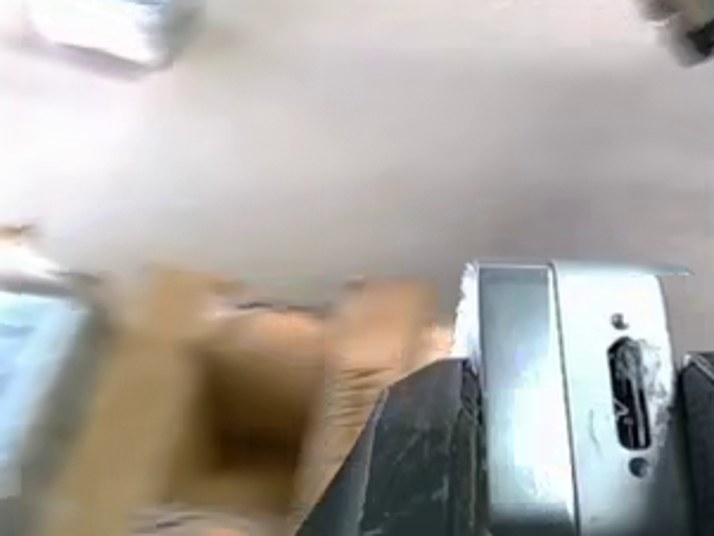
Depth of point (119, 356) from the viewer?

about 7.7 inches

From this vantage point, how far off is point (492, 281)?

about 4.1 inches

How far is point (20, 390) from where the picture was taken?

about 6.8 inches

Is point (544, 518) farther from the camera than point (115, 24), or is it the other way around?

point (115, 24)

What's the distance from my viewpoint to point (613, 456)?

about 3.6 inches

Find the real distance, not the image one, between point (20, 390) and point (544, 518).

about 4.6 inches

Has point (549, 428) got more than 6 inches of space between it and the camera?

no

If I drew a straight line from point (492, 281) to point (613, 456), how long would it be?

about 1.0 inches

